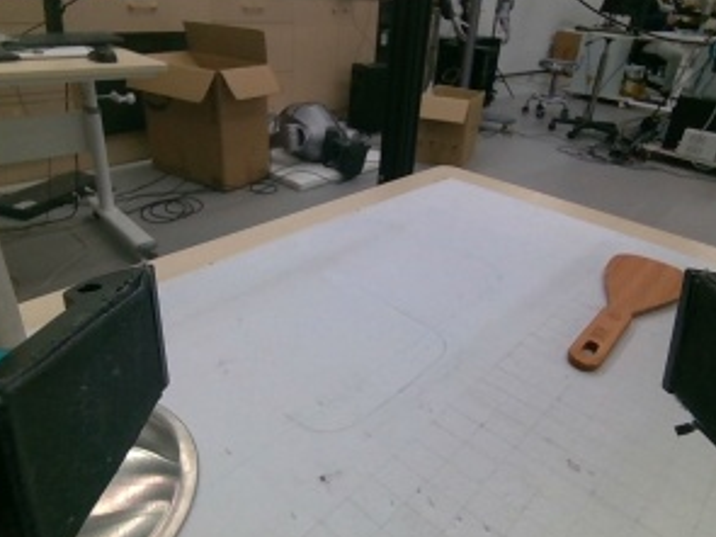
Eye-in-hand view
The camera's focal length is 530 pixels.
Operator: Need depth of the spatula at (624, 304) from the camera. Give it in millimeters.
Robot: I'd say 461 millimeters.
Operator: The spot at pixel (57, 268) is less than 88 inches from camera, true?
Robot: yes
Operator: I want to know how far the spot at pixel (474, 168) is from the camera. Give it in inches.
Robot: Close to 114.5 inches.
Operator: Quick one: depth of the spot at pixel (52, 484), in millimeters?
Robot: The depth is 64 millimeters.
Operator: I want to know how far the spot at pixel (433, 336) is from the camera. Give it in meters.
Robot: Estimated at 0.415 meters.
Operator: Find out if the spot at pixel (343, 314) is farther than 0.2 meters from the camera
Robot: yes
